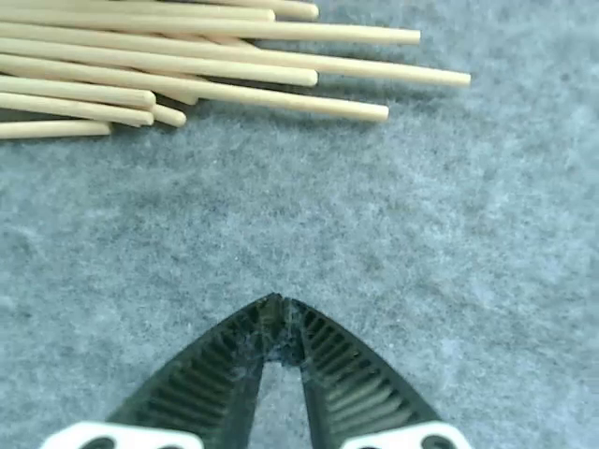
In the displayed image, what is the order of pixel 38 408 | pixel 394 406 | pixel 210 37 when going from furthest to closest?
pixel 210 37
pixel 38 408
pixel 394 406

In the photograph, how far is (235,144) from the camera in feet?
0.512

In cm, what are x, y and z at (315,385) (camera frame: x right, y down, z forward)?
(0.1, 3.5, 9.3)

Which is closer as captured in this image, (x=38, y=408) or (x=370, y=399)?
(x=370, y=399)

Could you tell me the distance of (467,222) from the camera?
0.485 ft

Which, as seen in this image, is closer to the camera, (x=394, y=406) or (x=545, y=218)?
(x=394, y=406)

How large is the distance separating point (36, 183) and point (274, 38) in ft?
0.336

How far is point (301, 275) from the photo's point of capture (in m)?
0.145

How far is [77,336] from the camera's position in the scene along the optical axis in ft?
0.465

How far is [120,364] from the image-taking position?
0.139 metres

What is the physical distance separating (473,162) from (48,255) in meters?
0.154

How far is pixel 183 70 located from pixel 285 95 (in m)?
0.040

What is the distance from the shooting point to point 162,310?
0.143m

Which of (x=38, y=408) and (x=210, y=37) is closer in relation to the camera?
(x=38, y=408)

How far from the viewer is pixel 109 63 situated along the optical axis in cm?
15.9

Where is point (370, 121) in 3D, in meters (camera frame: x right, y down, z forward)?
(0.022, -0.039, 0.157)

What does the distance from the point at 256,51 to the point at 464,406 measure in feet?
0.464

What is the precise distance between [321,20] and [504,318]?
13.0 centimetres

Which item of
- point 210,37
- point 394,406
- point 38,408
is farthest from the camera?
point 210,37

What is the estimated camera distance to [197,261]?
14.7 cm

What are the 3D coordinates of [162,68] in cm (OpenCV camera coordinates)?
(-5.5, -5.8, 15.8)

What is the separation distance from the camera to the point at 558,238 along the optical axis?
0.479ft

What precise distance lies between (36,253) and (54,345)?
0.033 meters
